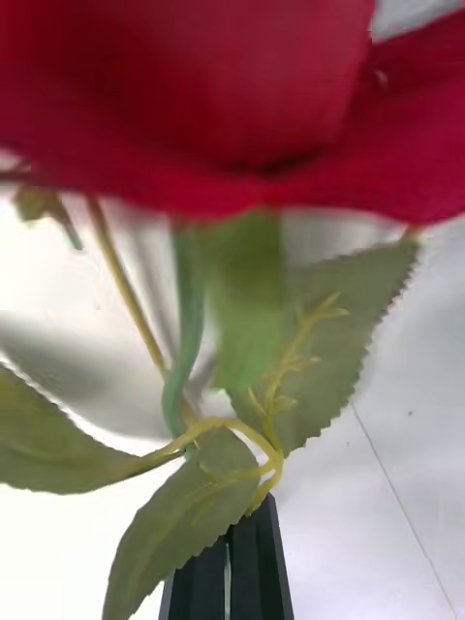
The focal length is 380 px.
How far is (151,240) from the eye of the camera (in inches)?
3.19

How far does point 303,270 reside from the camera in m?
0.086
